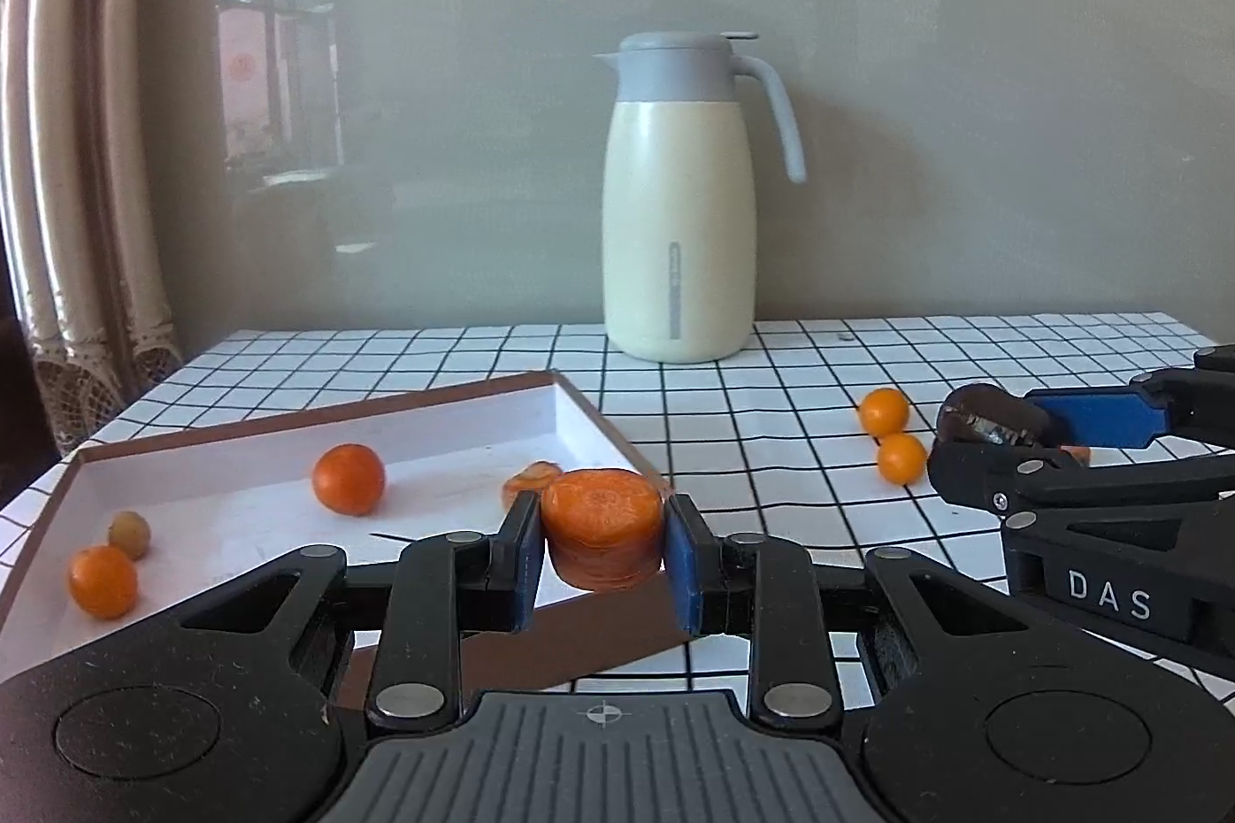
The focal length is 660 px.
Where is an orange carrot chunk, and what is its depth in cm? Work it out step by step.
Pixel: (603, 523)
Edges: (602, 468), (602, 592)
Size in pixels = 592 - 468 = 124 px
Actual size: about 2.8 cm
Depth = focal length * actual size / size in pixels = 660 * 2.8 / 124 = 14.9 cm
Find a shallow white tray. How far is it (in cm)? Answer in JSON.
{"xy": [270, 439], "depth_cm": 37.6}
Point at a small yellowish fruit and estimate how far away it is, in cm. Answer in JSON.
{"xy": [130, 534], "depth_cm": 29.3}
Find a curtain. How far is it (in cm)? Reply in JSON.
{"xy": [74, 94], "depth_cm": 51.0}
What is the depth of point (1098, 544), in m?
0.09
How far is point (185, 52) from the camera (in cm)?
60.4
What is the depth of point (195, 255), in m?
0.68
